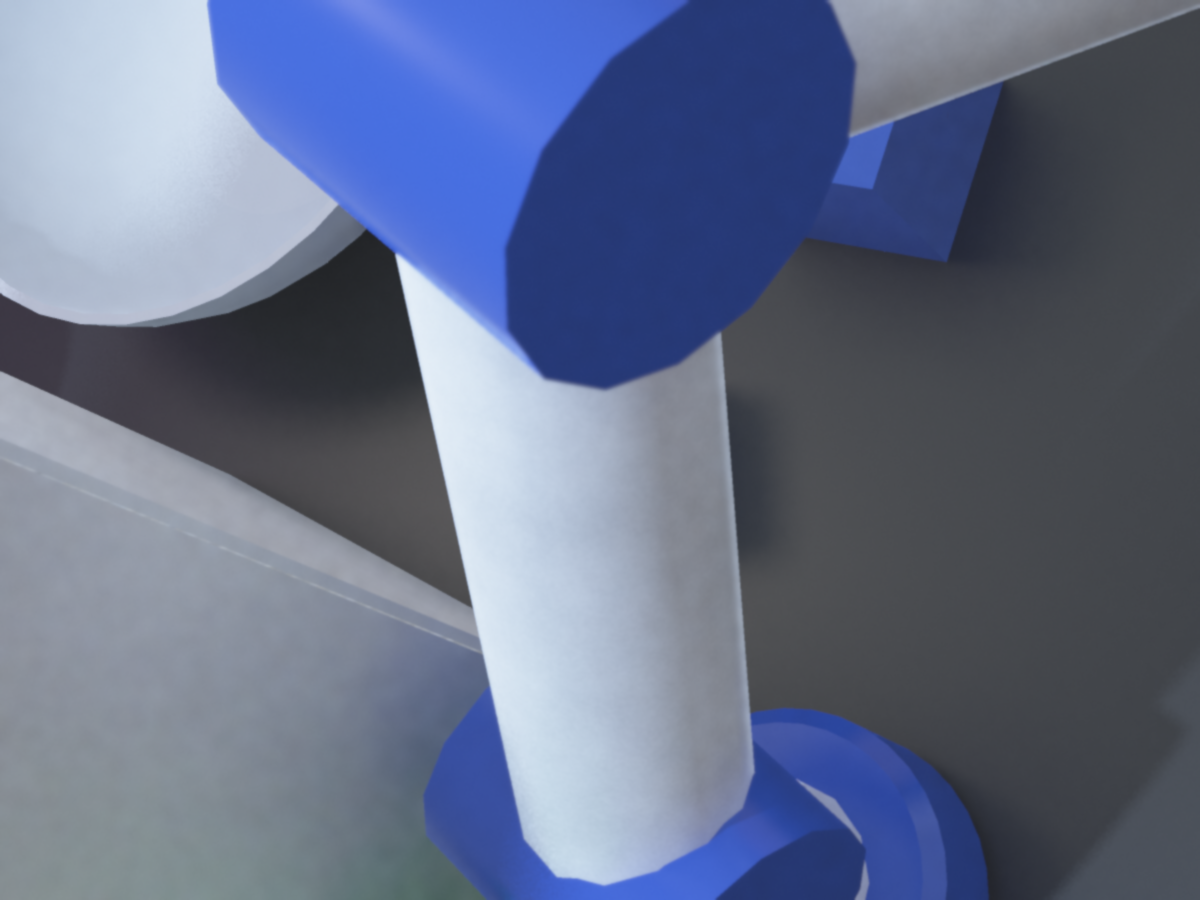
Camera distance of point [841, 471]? About 0.601 m
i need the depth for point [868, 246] About 0.613 m
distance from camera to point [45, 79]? About 0.730 m
